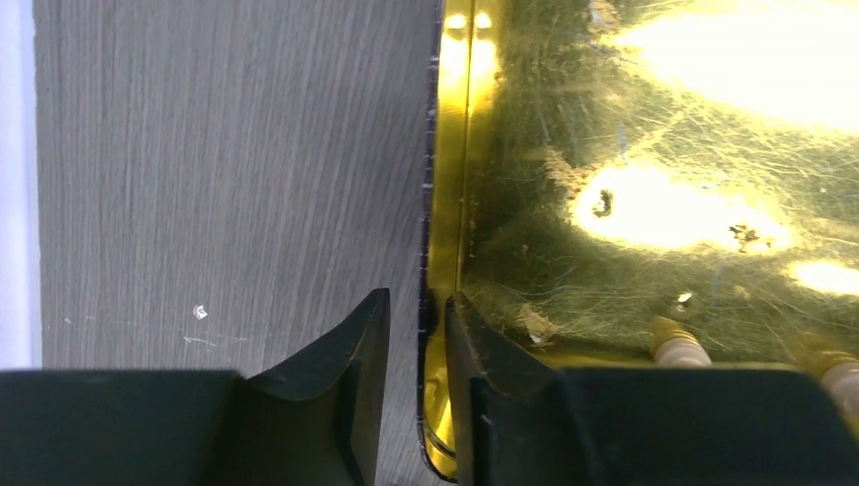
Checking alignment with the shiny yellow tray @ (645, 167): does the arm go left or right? right
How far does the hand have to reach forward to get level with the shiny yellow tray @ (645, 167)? Something like 3.0 cm.
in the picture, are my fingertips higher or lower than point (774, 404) The fingertips are higher in the picture.
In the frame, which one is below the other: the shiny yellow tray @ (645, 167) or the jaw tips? In the frame, the jaw tips are below the shiny yellow tray @ (645, 167).
